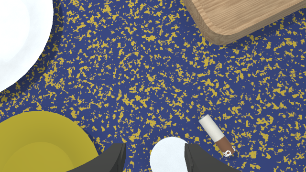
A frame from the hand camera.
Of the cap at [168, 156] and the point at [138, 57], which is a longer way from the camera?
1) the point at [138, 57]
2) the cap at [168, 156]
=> 1) the point at [138, 57]
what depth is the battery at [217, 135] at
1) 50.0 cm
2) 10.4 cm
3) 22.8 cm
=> 3) 22.8 cm
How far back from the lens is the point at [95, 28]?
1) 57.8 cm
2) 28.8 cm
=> 2) 28.8 cm
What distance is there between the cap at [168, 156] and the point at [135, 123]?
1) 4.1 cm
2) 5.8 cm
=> 2) 5.8 cm
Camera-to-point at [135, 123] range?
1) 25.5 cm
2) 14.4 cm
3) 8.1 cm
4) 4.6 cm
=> 1) 25.5 cm
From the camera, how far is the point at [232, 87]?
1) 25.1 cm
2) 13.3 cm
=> 1) 25.1 cm
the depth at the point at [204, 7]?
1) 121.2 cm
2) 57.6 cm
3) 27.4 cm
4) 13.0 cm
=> 3) 27.4 cm
